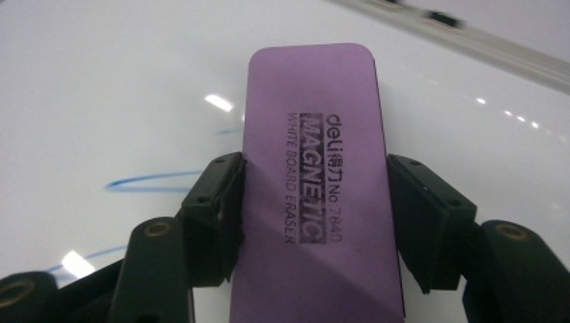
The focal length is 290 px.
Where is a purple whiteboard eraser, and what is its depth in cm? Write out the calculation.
Pixel: (317, 272)
Opposite edges: (246, 183), (387, 183)
Size in the image = 387 - 246 = 141 px
True size ≈ 4.1 cm
Distance from the camera = focal length * true size / size in the image = 290 * 4.1 / 141 = 8.4 cm
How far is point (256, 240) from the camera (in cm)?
8.3
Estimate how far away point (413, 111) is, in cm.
13.7
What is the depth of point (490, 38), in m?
0.149
